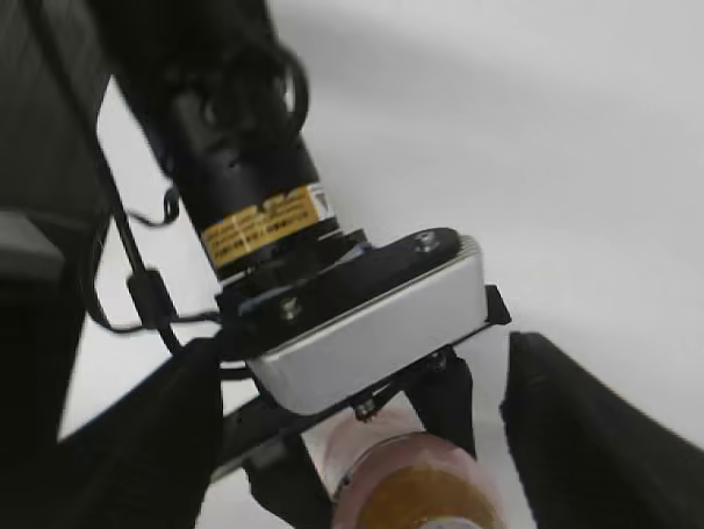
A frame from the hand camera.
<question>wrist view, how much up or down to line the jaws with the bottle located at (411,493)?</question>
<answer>Down 0.070 m.</answer>
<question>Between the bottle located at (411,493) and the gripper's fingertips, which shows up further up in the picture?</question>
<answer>The gripper's fingertips.</answer>
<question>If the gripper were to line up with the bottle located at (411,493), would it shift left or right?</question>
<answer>Right.</answer>
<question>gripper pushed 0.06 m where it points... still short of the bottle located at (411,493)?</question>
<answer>No.</answer>
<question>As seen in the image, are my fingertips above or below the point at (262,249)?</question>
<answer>Below.</answer>
